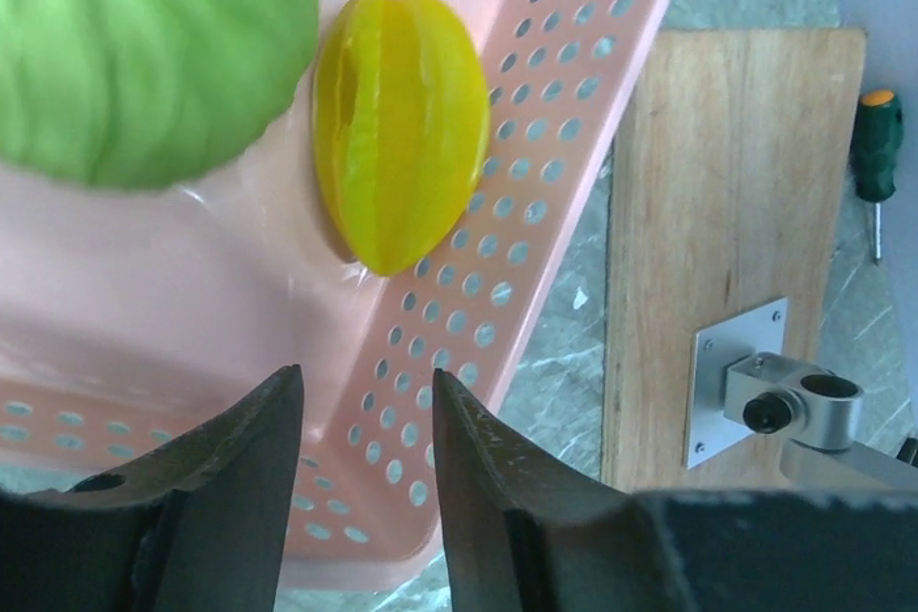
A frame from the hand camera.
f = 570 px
What left-right shift would put the TCP in line with the yellow ribbed toy fruit at [401, 88]? (Unit: cm) Format: JSON Count right as positive.
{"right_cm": 0.9}
How far is it, along the gripper's heading, from the fingertips to the yellow ribbed toy fruit at [401, 88]? (Unit: cm) Format: JSON
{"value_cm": 8.6}
